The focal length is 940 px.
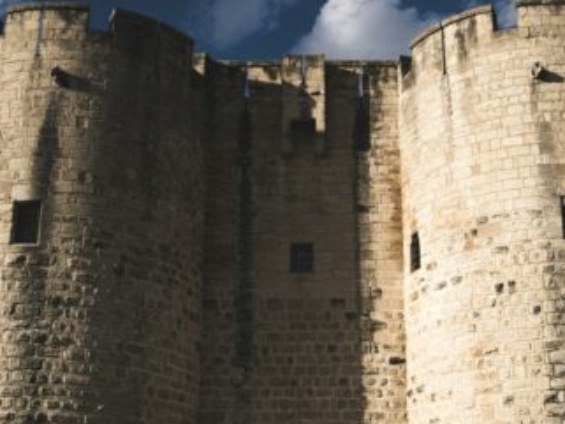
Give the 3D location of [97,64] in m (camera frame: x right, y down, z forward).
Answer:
(-2.96, -2.36, 15.28)

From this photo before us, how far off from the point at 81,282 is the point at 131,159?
7.19 ft

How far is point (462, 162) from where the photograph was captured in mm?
14641

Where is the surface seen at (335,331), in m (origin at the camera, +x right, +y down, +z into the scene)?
(0.88, 1.99, 15.59)

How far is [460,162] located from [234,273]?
4.23 m

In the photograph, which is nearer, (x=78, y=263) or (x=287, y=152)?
(x=78, y=263)

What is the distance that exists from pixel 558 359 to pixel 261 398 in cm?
486

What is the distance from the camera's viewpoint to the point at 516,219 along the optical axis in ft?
45.4

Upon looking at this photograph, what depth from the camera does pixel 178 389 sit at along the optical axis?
14.7 m

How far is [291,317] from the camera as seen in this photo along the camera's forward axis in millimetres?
15741

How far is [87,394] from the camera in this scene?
13.5m

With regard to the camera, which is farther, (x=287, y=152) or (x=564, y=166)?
(x=287, y=152)

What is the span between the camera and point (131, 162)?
1499 centimetres

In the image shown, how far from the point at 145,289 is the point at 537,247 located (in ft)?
19.4

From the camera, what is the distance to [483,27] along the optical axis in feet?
49.9

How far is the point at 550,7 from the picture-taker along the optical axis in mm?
14949

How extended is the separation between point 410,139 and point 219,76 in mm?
3812

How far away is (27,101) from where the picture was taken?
1497cm

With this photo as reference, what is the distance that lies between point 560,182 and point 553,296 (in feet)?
5.74

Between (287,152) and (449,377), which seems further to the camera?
(287,152)

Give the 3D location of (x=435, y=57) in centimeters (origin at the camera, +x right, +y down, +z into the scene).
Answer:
(253, -255, 1575)
